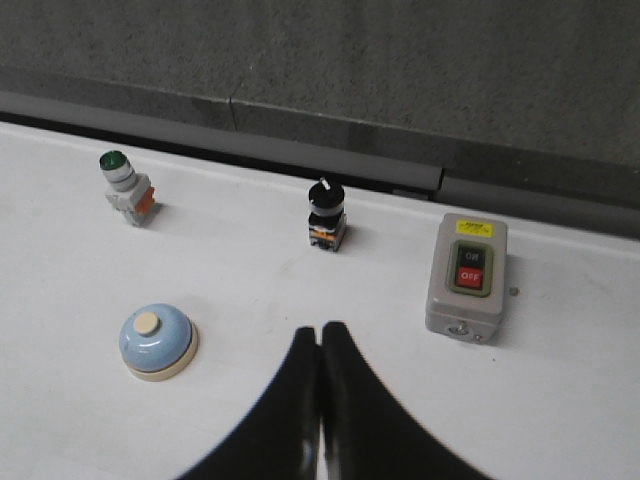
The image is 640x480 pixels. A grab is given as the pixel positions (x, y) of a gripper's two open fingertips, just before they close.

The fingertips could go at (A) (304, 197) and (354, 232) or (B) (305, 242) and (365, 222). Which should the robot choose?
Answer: A

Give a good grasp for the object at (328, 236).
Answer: [[297, 216], [356, 215]]

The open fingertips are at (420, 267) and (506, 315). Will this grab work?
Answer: Yes

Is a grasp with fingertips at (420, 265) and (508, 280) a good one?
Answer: Yes

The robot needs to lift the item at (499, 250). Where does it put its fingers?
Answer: [[418, 270], [510, 289]]

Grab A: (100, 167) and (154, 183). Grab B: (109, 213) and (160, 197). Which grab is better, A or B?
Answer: A

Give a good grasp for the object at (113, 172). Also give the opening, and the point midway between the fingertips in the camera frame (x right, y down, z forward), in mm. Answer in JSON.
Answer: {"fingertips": [[99, 190], [147, 172]], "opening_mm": 48, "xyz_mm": [-193, -47, 494]}

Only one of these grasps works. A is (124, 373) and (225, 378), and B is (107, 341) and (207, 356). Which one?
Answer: B

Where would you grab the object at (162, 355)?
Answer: [[113, 372], [202, 317]]

